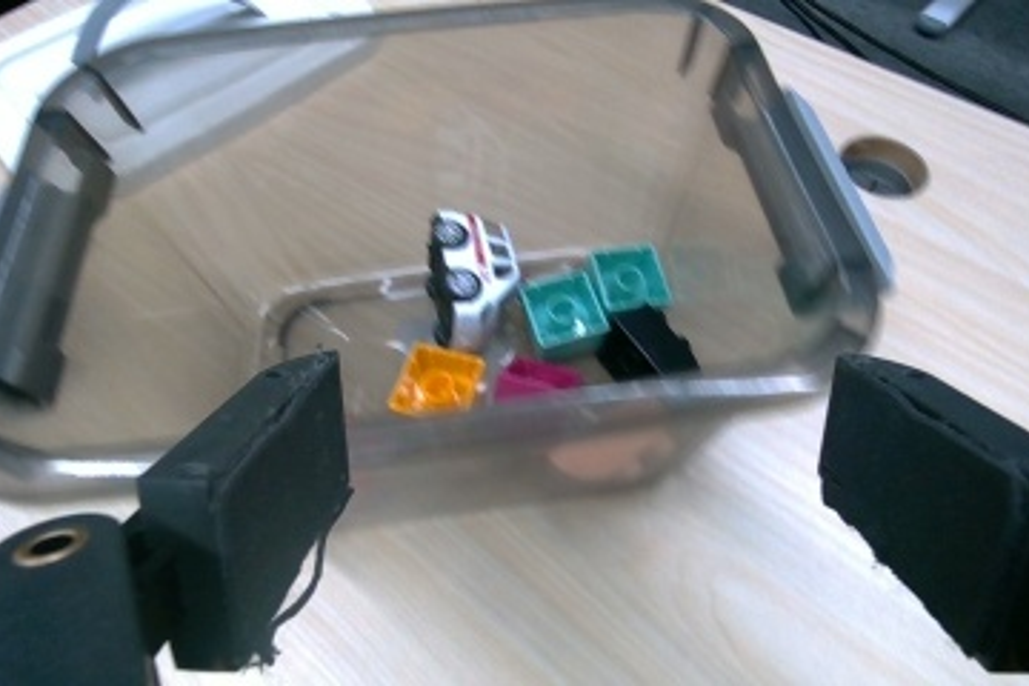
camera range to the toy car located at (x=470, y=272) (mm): 266
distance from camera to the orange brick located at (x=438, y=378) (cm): 27
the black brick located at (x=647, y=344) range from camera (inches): 10
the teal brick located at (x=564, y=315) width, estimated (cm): 3
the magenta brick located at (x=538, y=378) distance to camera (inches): 10
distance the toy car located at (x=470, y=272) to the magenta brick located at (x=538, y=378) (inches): 2
